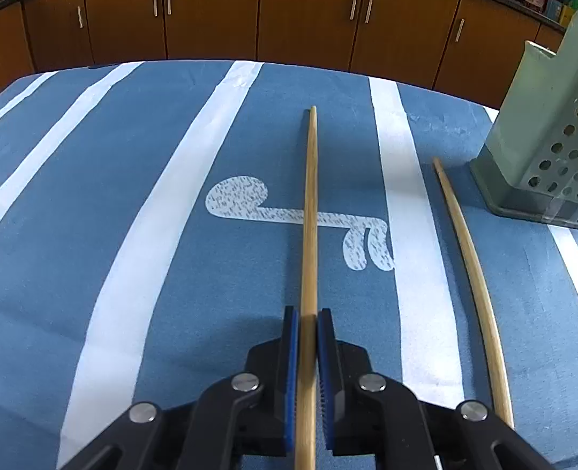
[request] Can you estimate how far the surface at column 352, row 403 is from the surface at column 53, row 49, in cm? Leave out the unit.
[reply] 176.4
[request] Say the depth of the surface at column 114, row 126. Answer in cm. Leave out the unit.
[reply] 21.5
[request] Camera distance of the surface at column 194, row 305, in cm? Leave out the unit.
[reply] 13.3
